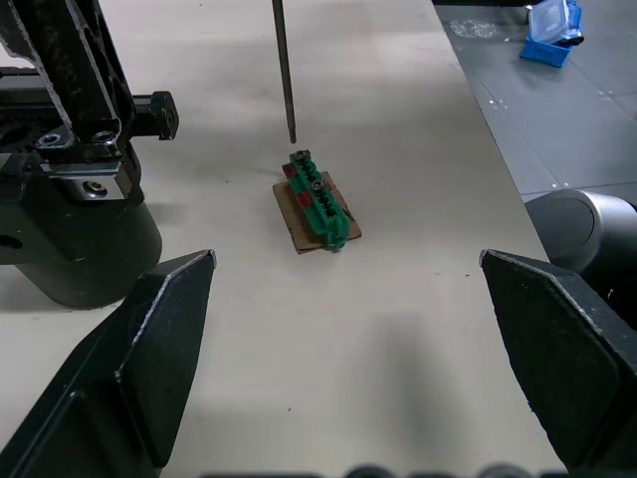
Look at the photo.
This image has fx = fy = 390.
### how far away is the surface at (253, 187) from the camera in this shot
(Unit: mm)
It's 180 mm away.

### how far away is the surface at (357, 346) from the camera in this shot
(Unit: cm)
13.2 cm from the camera.

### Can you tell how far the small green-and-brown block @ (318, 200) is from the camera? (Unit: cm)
The depth is 15.7 cm.

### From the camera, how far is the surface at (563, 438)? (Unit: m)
Maybe 0.070 m.

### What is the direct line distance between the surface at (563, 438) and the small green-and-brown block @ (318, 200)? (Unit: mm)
I get 110 mm.

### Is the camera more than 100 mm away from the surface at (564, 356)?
no

